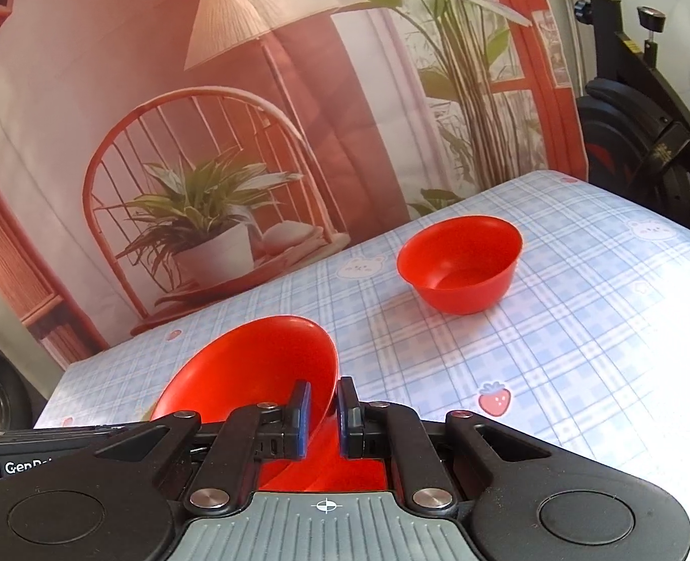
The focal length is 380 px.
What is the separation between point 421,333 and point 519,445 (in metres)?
0.267

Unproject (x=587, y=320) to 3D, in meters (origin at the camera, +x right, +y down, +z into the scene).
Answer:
(0.202, 0.030, 0.267)

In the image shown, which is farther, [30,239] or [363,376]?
[30,239]

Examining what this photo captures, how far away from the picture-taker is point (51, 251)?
56.7cm

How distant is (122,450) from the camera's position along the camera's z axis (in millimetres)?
66

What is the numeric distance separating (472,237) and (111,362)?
577mm

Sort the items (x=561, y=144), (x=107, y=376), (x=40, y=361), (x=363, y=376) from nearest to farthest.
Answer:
1. (x=363, y=376)
2. (x=107, y=376)
3. (x=561, y=144)
4. (x=40, y=361)

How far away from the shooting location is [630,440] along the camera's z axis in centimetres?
17.6

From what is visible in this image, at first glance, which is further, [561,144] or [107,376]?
[561,144]

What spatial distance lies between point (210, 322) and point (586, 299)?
1.538ft

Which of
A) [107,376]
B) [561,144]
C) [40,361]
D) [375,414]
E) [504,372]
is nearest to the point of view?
[375,414]

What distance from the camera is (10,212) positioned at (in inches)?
19.99

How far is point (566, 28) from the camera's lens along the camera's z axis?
587 mm

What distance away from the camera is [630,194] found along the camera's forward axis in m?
0.603

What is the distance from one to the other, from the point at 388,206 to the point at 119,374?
0.522 m

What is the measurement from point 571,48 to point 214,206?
822mm

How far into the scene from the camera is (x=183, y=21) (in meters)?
0.428

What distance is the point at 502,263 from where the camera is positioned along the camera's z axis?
343 millimetres

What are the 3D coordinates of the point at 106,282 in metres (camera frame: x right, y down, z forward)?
(-0.456, -0.001, 0.624)

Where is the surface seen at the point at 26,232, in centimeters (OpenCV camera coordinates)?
(-61.1, -10.2, 53.6)

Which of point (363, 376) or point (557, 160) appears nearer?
point (363, 376)

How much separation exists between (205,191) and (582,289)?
54.3 cm

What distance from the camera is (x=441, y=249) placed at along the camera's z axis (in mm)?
383
